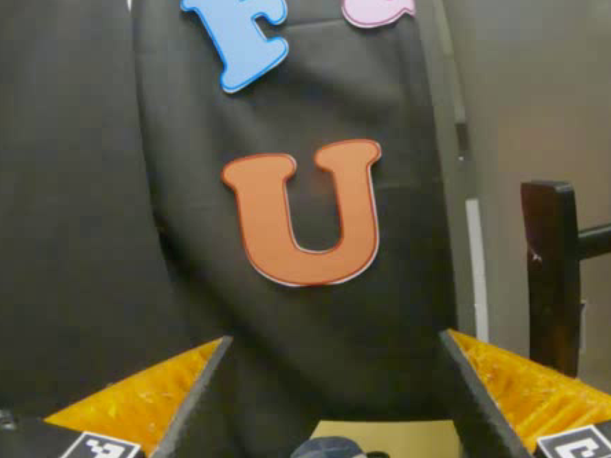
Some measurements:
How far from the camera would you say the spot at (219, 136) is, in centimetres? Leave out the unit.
87.4
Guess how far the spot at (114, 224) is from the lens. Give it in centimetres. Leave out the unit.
76.9
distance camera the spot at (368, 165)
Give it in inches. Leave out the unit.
32.1
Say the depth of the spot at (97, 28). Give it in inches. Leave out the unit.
27.6
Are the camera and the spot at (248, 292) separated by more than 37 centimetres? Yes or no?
Yes
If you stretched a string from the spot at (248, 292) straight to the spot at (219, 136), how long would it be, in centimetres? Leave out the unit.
37.0
